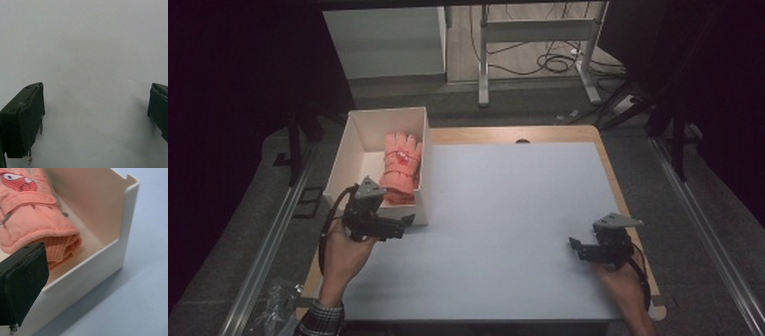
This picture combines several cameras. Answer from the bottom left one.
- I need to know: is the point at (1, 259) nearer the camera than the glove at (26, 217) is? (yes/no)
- no
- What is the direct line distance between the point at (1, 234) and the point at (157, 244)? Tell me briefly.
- I'd say 224 millimeters.
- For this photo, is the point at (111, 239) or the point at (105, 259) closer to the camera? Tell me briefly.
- That would be the point at (105, 259).
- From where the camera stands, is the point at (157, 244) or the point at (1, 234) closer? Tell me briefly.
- The point at (1, 234) is the nearer one.
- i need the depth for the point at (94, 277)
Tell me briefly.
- I'd estimate 191 millimeters.
